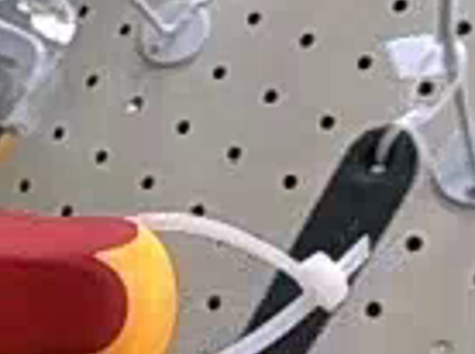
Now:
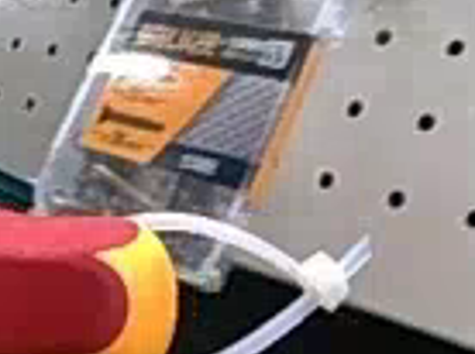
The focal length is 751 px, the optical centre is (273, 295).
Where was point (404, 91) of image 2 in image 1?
[139, 152]
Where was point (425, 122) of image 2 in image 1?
[150, 180]
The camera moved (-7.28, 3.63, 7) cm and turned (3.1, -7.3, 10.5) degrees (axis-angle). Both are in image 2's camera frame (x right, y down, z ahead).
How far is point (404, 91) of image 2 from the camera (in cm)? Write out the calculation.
Match in image 1: (139, 152)
Lens distortion: small
Corrected for the turn = (139, 152) rotated by (-3.1, 7.3, -10.5) degrees = (217, 213)
Parallax in x = 217 - 404 = -187 px
Pixels from centre = 217 - 273 = -56 px
Depth = (focal length · move right - pixels from centre · move ahead) / parallax = (751 · (-7.28) - (-56) · 7) / (-187) = (-5467.28 - (-392)) / (-187) = -5075.28 / (-187) = 27.1 cm
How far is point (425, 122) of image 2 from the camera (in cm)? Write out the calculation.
Match in image 1: (150, 180)
Lens distortion: small
Corrected for the turn = (150, 180) rotated by (-3.1, 7.3, -10.5) degrees = (232, 238)
Parallax in x = 232 - 425 = -193 px
Pixels from centre = 232 - 273 = -41 px
Depth = (focal length · move right - pixels from centre · move ahead) / parallax = (751 · (-7.28) - (-41) · 7) / (-193) = (-5467.28 - (-287)) / (-193) = -5180.28 / (-193) = 26.8 cm
